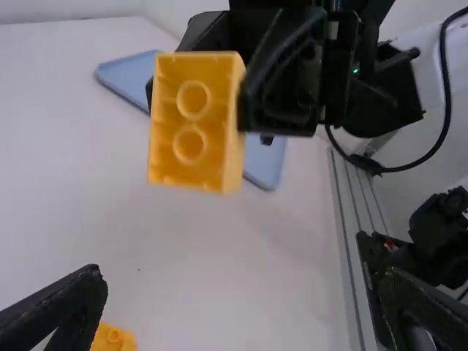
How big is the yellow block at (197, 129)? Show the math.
True size ≈ 4.7 cm
Opposite edges: (194, 188), (202, 52)
Size in the image = √((202 - 194)² + (188 - 52)²) = 136 px
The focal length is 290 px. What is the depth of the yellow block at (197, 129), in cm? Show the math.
Depth = focal length · true size / size in the image = 290 · 4.7 / 136 = 10.0 cm
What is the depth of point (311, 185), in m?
0.65
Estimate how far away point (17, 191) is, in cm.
27.5
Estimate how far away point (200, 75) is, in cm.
9.9
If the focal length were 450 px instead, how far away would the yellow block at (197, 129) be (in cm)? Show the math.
Depth = focal length · true size / size in the image = 450 · 4.7 / 136 = 15.6 cm
